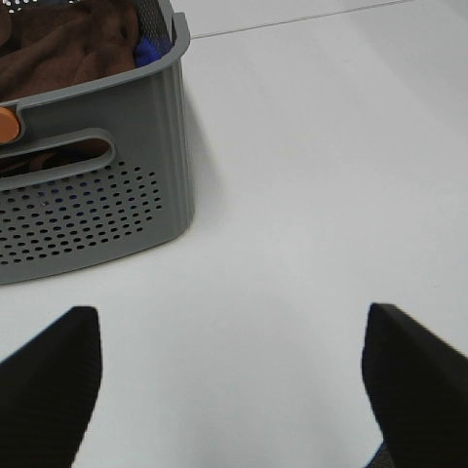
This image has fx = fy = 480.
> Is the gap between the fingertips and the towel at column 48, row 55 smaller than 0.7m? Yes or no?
yes
